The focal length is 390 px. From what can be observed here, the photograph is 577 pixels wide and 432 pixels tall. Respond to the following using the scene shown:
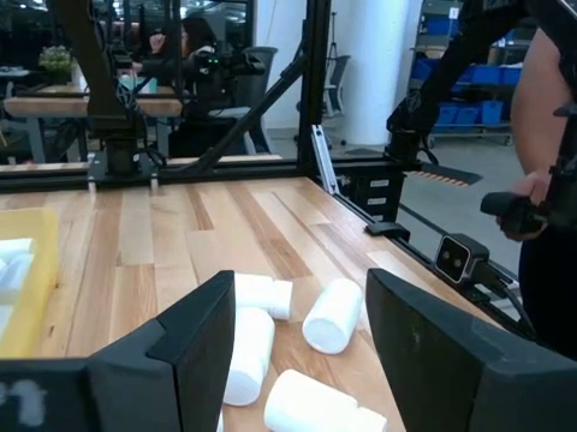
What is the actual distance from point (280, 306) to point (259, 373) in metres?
0.090

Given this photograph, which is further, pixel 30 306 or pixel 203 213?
pixel 203 213

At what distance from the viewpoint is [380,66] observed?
3501mm

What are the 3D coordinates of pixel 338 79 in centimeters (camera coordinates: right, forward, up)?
(45.8, 365.0, 126.7)

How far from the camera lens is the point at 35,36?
305.6 cm

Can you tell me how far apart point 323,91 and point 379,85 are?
3035 millimetres

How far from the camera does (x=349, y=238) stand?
558 millimetres

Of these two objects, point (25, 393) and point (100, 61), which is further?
point (100, 61)

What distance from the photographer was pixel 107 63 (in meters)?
0.548

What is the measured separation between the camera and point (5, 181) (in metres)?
0.655

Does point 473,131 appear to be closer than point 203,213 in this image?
No

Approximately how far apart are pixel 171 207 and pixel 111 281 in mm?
228

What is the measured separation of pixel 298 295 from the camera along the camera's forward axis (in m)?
0.417

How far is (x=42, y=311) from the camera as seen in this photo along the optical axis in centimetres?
33.9

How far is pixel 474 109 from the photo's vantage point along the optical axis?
393.1 cm

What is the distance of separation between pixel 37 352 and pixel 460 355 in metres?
0.357

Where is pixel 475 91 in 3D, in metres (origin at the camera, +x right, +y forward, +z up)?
(1.843, 3.929, 1.230)
